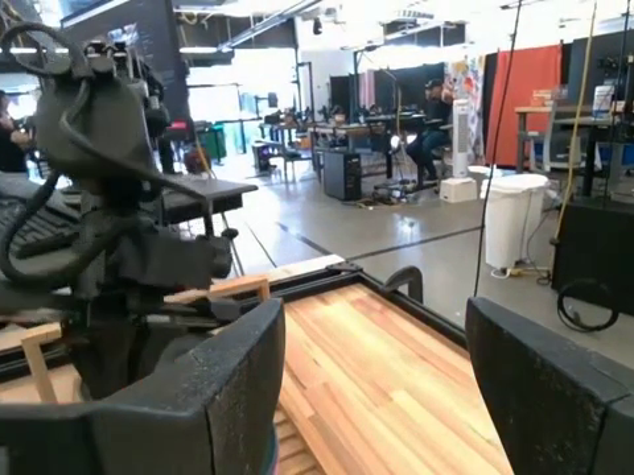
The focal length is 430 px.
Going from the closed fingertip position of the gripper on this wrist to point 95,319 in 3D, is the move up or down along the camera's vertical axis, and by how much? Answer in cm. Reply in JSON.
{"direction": "down", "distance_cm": 3.3}

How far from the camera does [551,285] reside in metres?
2.64

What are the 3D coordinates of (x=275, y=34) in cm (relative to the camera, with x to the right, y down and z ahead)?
(-52.0, -257.4, 547.5)

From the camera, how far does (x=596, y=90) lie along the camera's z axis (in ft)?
8.59

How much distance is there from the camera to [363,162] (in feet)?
18.29

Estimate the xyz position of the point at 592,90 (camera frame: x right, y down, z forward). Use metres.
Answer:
(1.781, -0.953, 2.664)

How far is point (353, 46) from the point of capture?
5504 millimetres

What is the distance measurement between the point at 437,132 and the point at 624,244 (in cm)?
303.8

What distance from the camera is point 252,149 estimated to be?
556.4 cm

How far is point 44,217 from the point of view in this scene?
1.22 metres

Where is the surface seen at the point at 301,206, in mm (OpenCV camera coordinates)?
(-171, -365, 5073)

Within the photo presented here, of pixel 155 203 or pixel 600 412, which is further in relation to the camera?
pixel 155 203

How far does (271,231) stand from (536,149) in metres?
2.67

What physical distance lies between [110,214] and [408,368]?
456 millimetres

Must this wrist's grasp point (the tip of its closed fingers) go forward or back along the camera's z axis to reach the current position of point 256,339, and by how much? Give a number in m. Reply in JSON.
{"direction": "back", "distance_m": 0.028}

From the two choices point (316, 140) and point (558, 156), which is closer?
point (558, 156)

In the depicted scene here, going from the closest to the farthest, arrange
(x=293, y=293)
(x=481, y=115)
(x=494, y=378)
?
(x=494, y=378) → (x=293, y=293) → (x=481, y=115)

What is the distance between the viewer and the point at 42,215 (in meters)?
1.24

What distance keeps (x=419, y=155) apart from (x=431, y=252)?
6.482 ft

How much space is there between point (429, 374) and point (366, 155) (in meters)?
5.16

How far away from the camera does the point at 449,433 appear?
19.01 inches

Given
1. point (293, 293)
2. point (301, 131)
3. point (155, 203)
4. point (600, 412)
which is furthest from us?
point (301, 131)

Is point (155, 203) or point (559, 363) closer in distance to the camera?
point (559, 363)

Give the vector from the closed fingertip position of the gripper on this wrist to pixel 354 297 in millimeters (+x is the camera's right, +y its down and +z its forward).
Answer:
(58, 97, 724)

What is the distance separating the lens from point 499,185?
291.2cm

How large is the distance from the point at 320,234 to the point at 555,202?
2.00m

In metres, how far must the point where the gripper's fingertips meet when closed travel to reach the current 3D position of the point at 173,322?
0.24
